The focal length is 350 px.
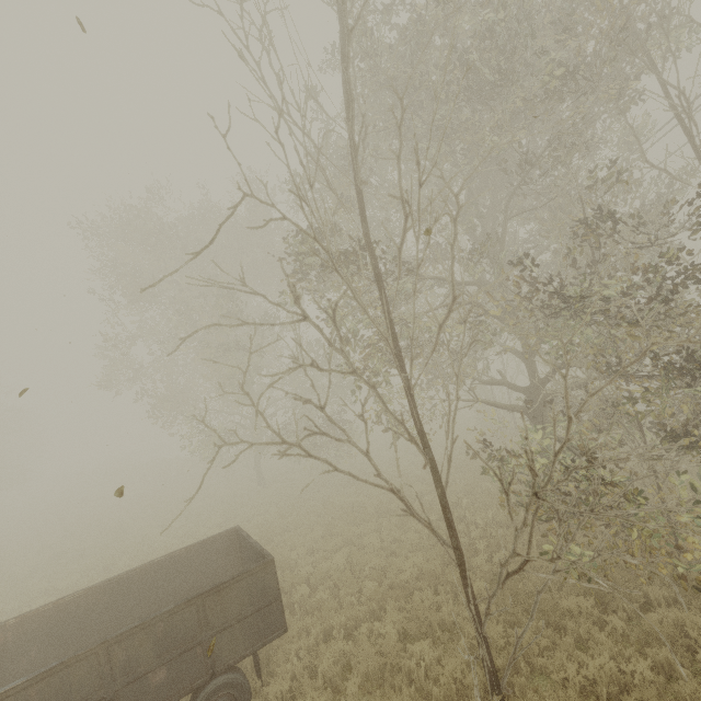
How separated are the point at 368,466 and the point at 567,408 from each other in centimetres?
1770

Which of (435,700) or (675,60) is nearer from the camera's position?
(435,700)

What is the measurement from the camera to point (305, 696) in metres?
6.40

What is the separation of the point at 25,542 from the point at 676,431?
29.4 m

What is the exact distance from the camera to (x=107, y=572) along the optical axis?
47.8 feet

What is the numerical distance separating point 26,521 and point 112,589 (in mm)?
27548

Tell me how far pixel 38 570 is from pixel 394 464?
17847 millimetres

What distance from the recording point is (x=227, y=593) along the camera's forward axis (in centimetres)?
662

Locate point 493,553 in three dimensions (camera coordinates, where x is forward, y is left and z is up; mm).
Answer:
(9250, -3772, -5362)

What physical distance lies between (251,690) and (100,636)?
11.9 feet

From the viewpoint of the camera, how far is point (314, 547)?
12.3 m

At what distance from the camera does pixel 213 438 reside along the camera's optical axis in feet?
51.9

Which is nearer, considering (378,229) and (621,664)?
(621,664)

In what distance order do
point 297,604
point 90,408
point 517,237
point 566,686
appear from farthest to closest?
point 90,408, point 517,237, point 297,604, point 566,686

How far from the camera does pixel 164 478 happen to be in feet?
103

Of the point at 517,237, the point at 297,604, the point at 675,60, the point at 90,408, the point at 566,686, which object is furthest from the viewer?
the point at 90,408

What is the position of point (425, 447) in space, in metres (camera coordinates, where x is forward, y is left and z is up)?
(5.84, -1.25, -1.62)

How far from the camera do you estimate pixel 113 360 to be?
19.7m

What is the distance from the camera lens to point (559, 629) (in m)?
7.09

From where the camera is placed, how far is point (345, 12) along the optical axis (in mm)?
5195

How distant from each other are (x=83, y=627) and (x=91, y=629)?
0.53ft

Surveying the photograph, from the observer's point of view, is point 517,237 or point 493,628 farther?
point 517,237
